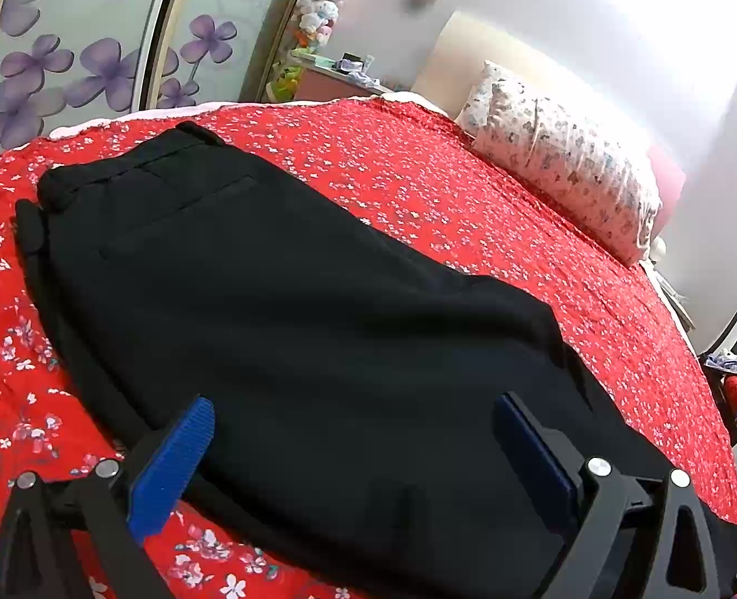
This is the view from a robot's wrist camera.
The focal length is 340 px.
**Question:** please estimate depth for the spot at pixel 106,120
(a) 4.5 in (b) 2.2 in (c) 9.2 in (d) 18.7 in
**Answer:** c

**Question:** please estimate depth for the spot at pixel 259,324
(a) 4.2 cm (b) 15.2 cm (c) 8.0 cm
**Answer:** b

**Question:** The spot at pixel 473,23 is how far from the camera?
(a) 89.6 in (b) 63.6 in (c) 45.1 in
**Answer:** c

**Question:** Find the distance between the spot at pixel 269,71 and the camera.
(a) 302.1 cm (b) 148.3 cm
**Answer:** b

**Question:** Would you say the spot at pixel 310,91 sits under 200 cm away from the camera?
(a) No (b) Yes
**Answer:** b

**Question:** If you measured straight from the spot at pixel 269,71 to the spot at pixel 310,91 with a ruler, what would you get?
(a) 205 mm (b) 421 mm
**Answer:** b

